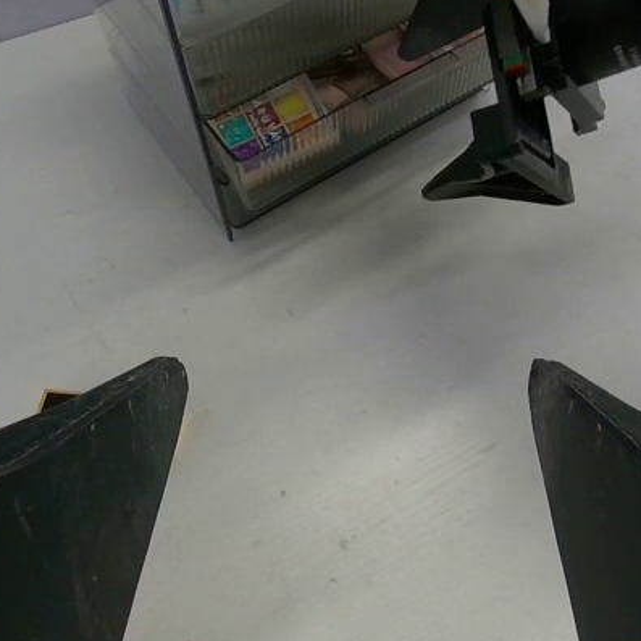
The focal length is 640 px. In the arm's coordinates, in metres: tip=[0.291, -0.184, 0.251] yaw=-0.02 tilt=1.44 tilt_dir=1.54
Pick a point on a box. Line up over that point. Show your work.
Box: pixel (310, 55)
Spot straight below the gripper: (345, 554)
Error right in the picture ≈ -0.028 m
Error up in the picture ≈ 0.254 m
Picture right, in the arm's axes = (cos(yaw), sin(yaw)) = (cos(-0.02), sin(-0.02)) = (1.000, -0.020)
Picture up, in the arm's axes = (-sin(yaw), cos(yaw)) = (0.020, 1.000)
Move = error right × picture right + error up × picture up = -0.028 × (1.000, -0.020) + 0.254 × (0.020, 1.000) = (-0.023, 0.255) m
New position = tip + move = (0.291, -0.184) + (-0.023, 0.255) = (0.268, 0.071) m
Distance to move = √((-0.023)² + 0.255²) = 0.256 m
Lined up already (within 0.02 m)? 0.256 ≥ 0.02, so no
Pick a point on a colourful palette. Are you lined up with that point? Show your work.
Colourful palette: pixel (268, 121)
Spot straight below the gripper: (345, 554)
Error right in the picture ≈ -0.052 m
Error up in the picture ≈ 0.223 m
Picture right, in the arm's axes = (cos(yaw), sin(yaw)) = (cos(-0.02), sin(-0.02)) = (1.000, -0.020)
Picture up, in the arm's axes = (-sin(yaw), cos(yaw)) = (0.020, 1.000)
Move = error right × picture right + error up × picture up = -0.052 × (1.000, -0.020) + 0.223 × (0.020, 1.000) = (-0.048, 0.224) m
New position = tip + move = (0.291, -0.184) + (-0.048, 0.224) = (0.243, 0.040) m
Distance to move = √((-0.048)² + 0.224²) = 0.229 m
Lined up (within 0.02 m)? 0.229 ≥ 0.02, so no
